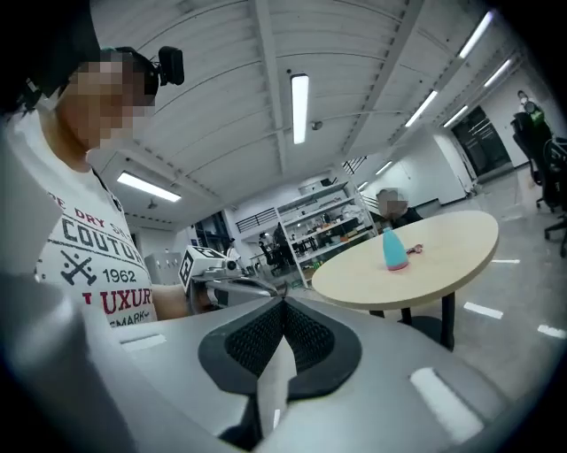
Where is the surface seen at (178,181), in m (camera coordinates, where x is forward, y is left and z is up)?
(1.865, 1.802, 0.804)

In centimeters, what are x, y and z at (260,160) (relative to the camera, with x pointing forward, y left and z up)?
(265.5, 49.9, 146.2)

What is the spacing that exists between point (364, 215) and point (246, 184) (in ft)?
9.886

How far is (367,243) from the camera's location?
39.06 inches

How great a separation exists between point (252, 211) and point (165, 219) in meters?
3.671

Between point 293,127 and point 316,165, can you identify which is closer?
point 293,127

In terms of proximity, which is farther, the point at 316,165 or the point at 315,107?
the point at 316,165

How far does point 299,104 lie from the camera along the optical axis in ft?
4.322

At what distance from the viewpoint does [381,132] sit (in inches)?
110.89

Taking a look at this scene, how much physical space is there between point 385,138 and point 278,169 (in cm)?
365.2

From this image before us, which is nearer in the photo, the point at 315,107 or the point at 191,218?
the point at 315,107

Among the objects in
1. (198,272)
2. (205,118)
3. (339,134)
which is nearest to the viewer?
(198,272)

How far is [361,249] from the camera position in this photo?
90.9cm

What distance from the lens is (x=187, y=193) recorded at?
99.48 inches

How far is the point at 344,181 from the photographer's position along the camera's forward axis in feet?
9.643

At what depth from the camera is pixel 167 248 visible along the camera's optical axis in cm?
299.3

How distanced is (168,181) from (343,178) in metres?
4.028

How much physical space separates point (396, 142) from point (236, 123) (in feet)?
15.902

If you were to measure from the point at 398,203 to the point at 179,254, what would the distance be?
16.684 ft

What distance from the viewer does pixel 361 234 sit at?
8.788ft

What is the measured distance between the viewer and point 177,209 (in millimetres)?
2862

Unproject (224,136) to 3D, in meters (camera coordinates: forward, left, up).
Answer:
(1.719, 0.917, 1.420)

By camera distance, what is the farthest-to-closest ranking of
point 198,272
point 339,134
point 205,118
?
point 339,134
point 205,118
point 198,272
